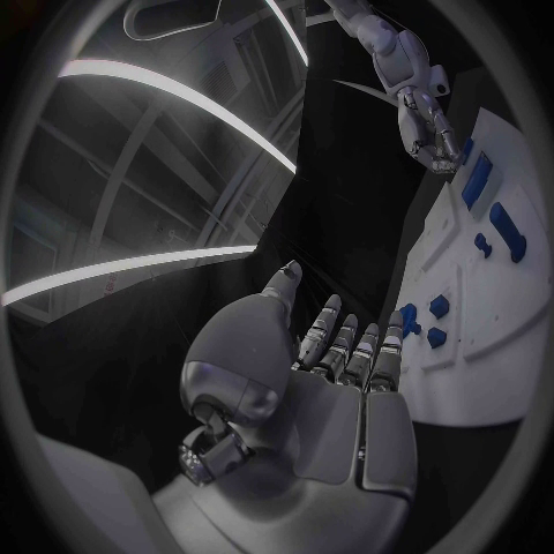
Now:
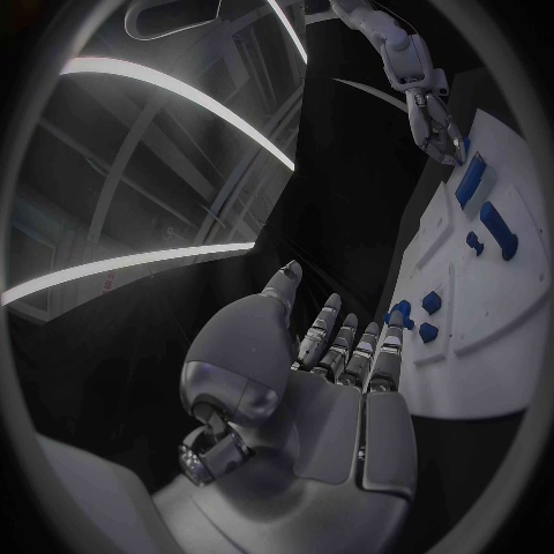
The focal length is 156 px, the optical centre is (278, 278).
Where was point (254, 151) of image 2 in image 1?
[256, 154]
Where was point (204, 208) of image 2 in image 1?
[206, 211]
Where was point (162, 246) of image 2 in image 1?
[163, 249]
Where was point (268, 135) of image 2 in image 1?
[269, 138]
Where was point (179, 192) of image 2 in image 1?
[181, 195]
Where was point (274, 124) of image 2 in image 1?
[275, 126]
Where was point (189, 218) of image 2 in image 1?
[191, 221]
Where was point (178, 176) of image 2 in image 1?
[180, 178]
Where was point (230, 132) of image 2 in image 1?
[231, 134]
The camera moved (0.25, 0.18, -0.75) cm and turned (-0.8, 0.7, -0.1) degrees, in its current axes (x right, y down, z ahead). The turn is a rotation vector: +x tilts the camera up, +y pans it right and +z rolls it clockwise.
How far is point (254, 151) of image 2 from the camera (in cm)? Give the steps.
In image 1: (256, 154)
Lens distortion: too large to triangulate
Depth ≈ 219.8 cm
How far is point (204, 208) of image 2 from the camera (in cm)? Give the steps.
In image 1: (206, 211)
Lens distortion: too large to triangulate
Depth ≈ 226.5 cm
